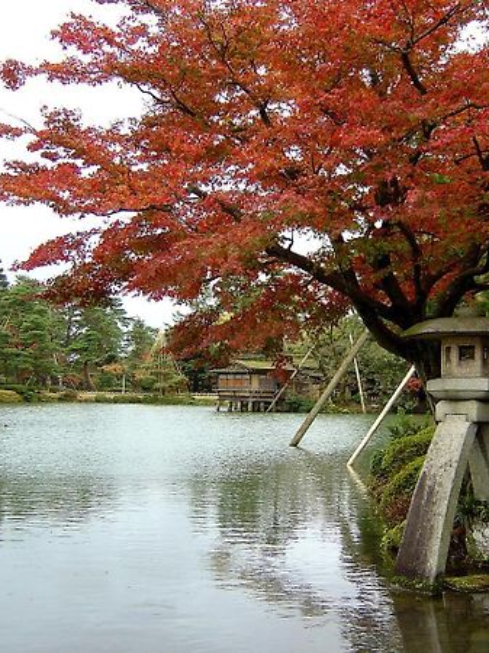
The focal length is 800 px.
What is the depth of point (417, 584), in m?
5.78
